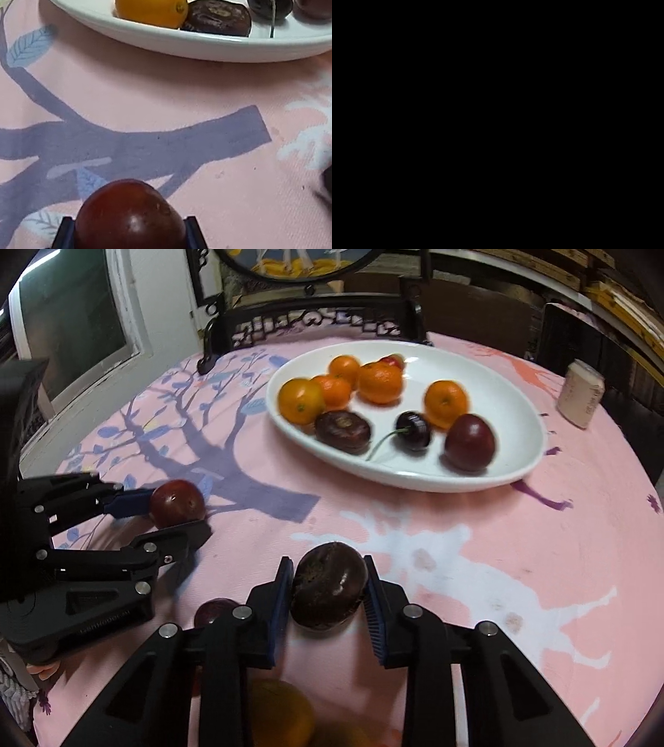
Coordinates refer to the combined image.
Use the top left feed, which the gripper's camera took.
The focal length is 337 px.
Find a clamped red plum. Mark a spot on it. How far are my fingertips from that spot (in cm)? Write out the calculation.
Where the fingertips would meet: pixel (125, 227), depth: about 13.1 cm
Clamped red plum: pixel (129, 236), depth: about 9.8 cm
Forward = object depth - fingertip depth = 9.8 - 13.1 = -3.3 cm
Right of the fingertips: about 0.1 cm
Down from the fingertips: about -0.6 cm
Total distance = sqrt(forward^2 + right^2 + down^2) = sqrt((-3.3)^2 + 0.1^2 + (-0.6)^2) = 3.4 cm
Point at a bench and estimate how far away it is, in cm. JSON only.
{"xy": [17, 99], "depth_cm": 17.8}
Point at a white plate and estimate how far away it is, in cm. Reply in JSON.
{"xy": [318, 44], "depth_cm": 14.2}
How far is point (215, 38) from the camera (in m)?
0.14
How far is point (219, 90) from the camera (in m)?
0.17
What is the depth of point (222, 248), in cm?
12.2
